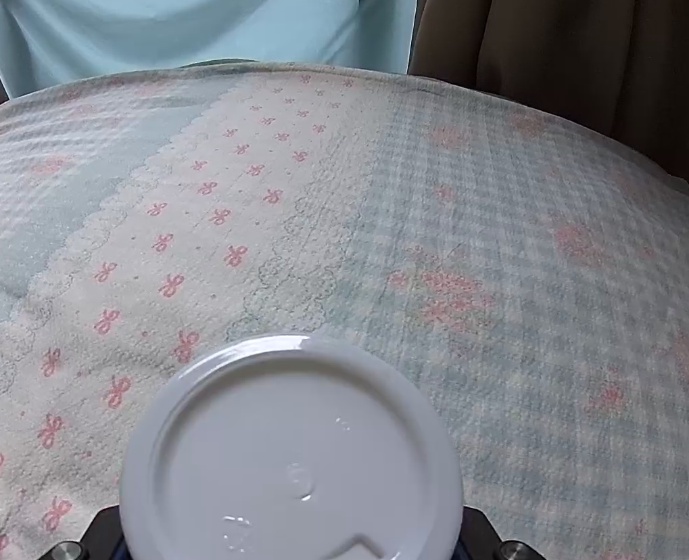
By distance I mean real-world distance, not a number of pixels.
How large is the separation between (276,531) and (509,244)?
212 millimetres

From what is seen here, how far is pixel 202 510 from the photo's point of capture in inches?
2.94

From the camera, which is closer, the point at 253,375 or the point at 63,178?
the point at 253,375

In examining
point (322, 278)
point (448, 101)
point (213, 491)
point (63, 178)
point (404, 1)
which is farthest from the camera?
point (404, 1)

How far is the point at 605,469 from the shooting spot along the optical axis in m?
0.139

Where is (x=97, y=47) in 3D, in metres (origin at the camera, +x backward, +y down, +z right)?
(-0.665, -0.522, -0.485)

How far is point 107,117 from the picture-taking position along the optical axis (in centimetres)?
37.6

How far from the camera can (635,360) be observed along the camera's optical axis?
0.180 meters

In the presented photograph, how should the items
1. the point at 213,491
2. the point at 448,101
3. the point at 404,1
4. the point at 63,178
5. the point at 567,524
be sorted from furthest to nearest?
the point at 404,1, the point at 448,101, the point at 63,178, the point at 567,524, the point at 213,491

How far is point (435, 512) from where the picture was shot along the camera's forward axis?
0.078 meters

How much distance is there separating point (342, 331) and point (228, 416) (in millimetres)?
99

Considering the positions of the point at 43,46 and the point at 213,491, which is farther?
the point at 43,46

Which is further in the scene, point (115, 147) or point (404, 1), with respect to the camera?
point (404, 1)

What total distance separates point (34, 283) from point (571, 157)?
439mm

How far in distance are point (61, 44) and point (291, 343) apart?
3.210 feet

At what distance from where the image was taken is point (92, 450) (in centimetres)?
13.5

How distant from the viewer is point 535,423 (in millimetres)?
155

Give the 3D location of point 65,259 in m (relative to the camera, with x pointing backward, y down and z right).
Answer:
(-0.215, -0.019, -0.169)

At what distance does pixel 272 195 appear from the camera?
0.259 m

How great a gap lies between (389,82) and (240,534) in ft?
1.511

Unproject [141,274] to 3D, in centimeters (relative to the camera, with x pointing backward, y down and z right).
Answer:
(-20.6, -0.5, -10.8)

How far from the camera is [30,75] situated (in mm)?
684

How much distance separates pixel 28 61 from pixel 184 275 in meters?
0.941
